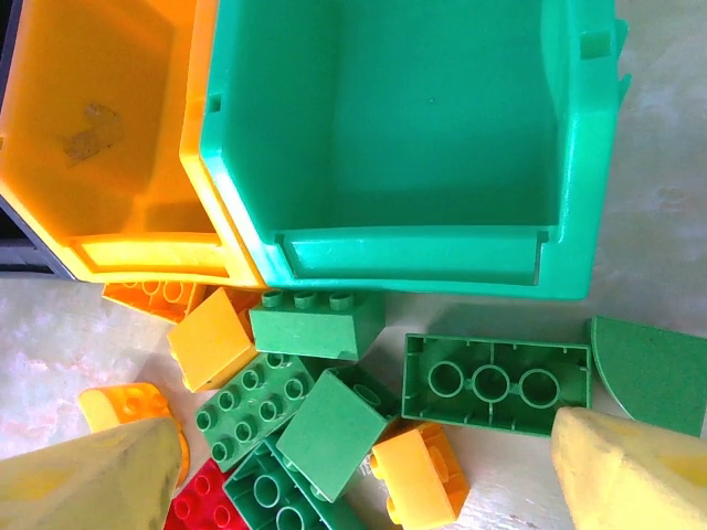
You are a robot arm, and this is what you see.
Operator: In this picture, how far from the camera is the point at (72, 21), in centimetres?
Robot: 22 cm
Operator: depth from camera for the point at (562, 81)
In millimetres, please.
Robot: 121 mm
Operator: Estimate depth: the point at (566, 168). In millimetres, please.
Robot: 112 mm
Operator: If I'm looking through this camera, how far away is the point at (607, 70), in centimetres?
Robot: 10 cm
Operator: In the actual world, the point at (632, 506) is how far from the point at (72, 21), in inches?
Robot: 11 in
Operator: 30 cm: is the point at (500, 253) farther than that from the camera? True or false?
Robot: false
